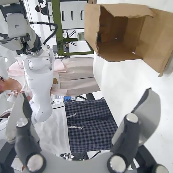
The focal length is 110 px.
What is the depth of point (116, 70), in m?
0.313
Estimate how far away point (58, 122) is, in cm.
72.2
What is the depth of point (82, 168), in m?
0.058
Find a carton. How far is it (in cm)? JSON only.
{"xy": [143, 37], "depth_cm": 18.5}
